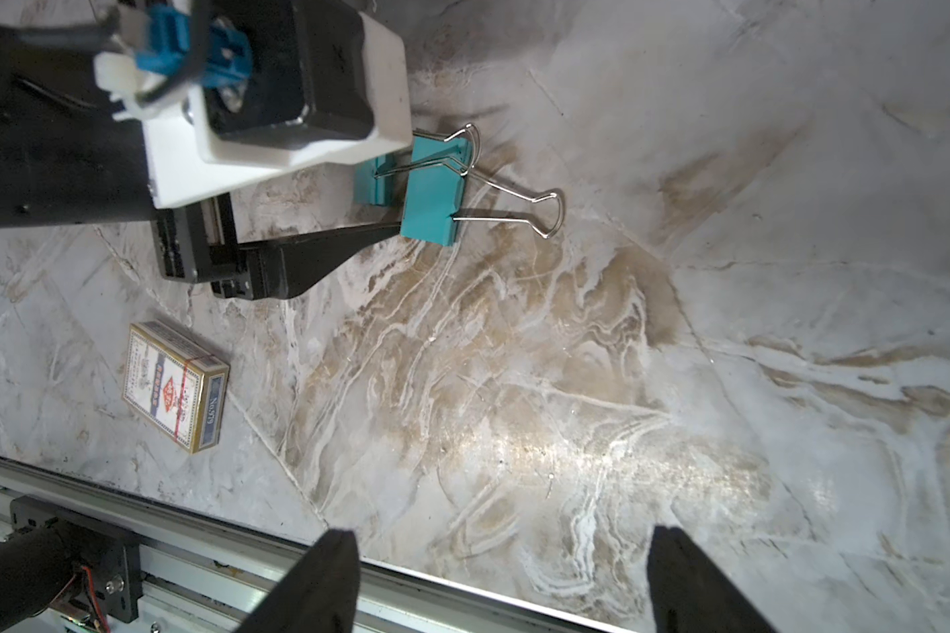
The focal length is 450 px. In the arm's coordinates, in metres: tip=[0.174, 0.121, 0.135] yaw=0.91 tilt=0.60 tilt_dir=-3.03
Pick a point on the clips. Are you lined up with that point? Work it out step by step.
Clips: pixel (428, 201)
Where the gripper would land, going straight down: (625, 399)
Offset right in the picture: about -0.095 m
Offset up in the picture: about 0.087 m
Picture right, in the arm's axes = (cos(yaw), sin(yaw)) = (cos(0.91), sin(0.91)) = (0.614, 0.790)
Picture up, in the arm's axes = (-sin(yaw), cos(yaw)) = (-0.790, 0.614)
Move = offset right * picture right + offset up * picture up = -0.095 * (0.614, 0.790) + 0.087 * (-0.790, 0.614) = (-0.127, -0.022) m
Target = tip + move = (0.174, 0.121) + (-0.127, -0.022) = (0.047, 0.099) m
Distance to move = sqrt((-0.127)^2 + (-0.022)^2) = 0.129 m
Lined up (within 0.02 m)? 0.129 >= 0.02, so no
